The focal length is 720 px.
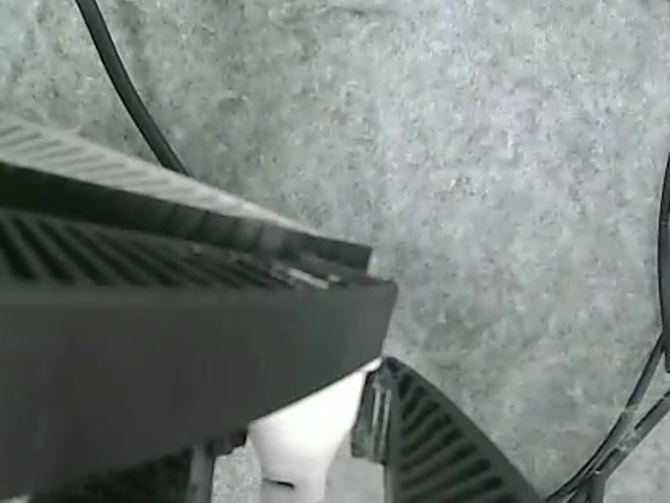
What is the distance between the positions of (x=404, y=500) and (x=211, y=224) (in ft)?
0.15

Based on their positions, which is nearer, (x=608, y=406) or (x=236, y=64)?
(x=236, y=64)

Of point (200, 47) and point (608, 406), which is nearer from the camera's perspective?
point (200, 47)

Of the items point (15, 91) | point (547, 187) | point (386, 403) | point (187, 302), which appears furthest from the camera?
point (547, 187)

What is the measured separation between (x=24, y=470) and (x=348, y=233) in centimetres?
19.6

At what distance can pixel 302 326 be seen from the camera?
8.6 cm

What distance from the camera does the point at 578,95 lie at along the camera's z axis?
26.2 cm

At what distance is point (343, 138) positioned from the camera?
248 millimetres

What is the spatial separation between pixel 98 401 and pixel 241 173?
0.18 m

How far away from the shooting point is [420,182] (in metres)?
0.26

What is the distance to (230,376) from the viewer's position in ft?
0.25

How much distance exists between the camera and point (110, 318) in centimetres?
6.4

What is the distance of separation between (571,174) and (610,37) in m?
0.05

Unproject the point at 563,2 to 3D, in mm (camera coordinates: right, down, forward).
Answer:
(81, -89, 256)

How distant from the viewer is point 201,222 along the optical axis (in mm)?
97

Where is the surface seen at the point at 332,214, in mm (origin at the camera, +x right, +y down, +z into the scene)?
(-1, -13, 251)

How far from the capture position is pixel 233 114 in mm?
241
